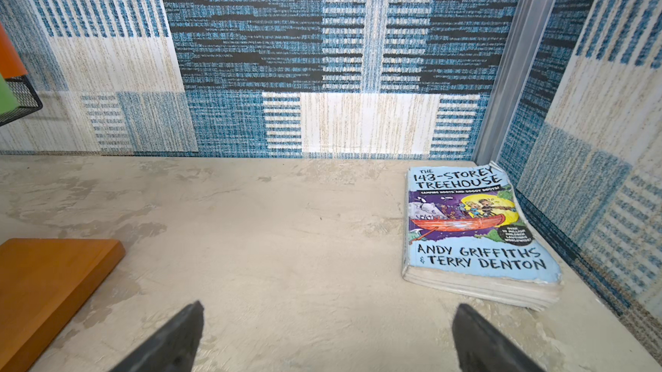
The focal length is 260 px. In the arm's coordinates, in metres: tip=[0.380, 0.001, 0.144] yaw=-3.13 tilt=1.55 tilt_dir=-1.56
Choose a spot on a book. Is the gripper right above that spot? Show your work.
Book: pixel (475, 227)
Spot straight below the gripper: below the image
Error right in the image ~ 0.163 m
Error up in the image ~ 0.168 m
Image right, in the arm's axes = (cos(yaw), sin(yaw)) = (cos(-3.13), sin(-3.13)) = (-1.000, -0.012)
Image up, in the arm's axes = (-sin(yaw), cos(yaw)) = (0.012, -1.000)
Move = error right * image right + error up * image up = 0.163 * (-1.000, -0.012) + 0.168 * (0.012, -1.000) = (-0.161, -0.170) m
Goal = tip + move = (0.380, 0.001) + (-0.161, -0.170) = (0.219, -0.169) m
Length of the move = sqrt((-0.161)**2 + (-0.170)**2) = 0.234 m
Lined up (within 0.02 m)? 0.234 >= 0.02, so no
